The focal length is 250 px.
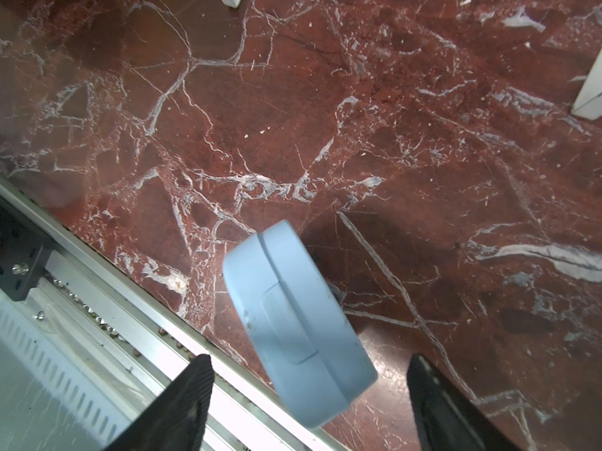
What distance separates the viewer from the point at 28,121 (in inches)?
12.30

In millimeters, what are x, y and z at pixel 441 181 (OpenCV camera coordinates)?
(100, -29, 176)

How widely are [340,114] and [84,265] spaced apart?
288 millimetres

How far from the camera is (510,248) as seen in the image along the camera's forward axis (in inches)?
6.35

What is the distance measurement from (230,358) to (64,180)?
261 millimetres

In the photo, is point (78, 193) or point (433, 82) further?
point (78, 193)

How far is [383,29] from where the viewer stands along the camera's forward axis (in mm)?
195

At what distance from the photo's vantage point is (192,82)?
246 millimetres

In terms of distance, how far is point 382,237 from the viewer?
185mm

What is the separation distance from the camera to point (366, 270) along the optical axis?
0.19 meters

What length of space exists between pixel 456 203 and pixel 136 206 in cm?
28.1

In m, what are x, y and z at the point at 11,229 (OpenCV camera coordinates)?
(-0.311, 0.004, 0.283)

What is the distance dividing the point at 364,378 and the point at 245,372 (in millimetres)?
137

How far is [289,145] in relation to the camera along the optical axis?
0.21m

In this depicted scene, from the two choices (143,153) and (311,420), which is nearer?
(311,420)

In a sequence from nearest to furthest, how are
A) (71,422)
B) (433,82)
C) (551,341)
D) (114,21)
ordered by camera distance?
(551,341), (433,82), (71,422), (114,21)

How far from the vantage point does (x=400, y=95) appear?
188 millimetres

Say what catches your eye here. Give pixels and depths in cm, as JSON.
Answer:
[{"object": "metal rail", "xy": [110, 312], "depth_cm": 25.2}]
